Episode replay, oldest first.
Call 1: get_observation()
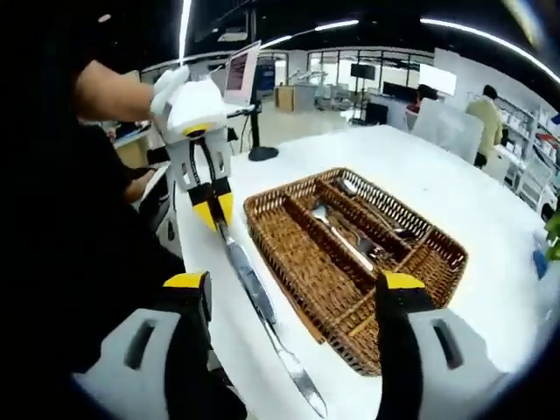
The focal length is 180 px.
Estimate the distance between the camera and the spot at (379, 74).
Estimated at 4003 millimetres.
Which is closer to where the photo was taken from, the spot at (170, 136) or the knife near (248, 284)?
It's the spot at (170, 136).
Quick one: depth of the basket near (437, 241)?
It's about 247 millimetres away.
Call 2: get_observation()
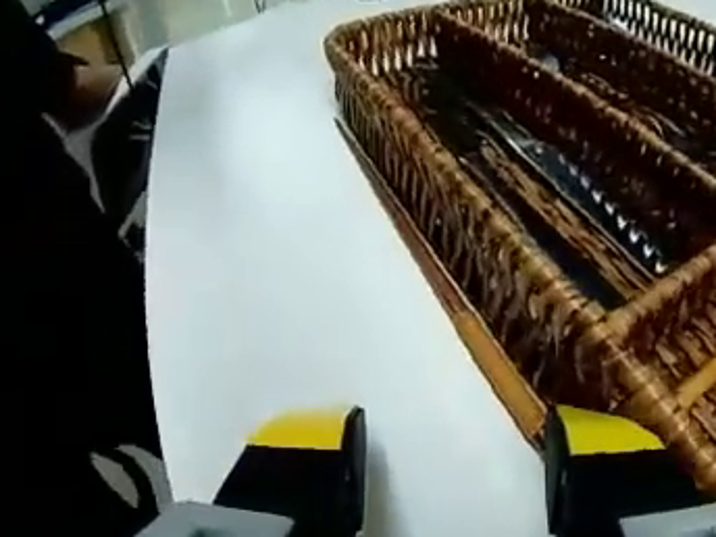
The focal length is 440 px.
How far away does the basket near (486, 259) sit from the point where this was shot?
Around 135 millimetres.
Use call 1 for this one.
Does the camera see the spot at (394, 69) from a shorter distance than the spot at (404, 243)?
No
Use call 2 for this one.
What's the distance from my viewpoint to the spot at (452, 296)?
The depth is 162 millimetres.
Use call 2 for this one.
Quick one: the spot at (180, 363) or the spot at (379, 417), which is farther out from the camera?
The spot at (180, 363) is the farther one.
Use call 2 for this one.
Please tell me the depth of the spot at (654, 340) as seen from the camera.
117 millimetres.
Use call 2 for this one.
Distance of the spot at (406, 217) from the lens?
The camera is 197 millimetres from the spot at (406, 217).
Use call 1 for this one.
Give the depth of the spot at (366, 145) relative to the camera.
I'd say 714 millimetres.
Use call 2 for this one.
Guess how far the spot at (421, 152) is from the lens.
Around 156 millimetres.
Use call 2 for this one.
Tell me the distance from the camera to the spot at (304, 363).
Looks like 159 millimetres.
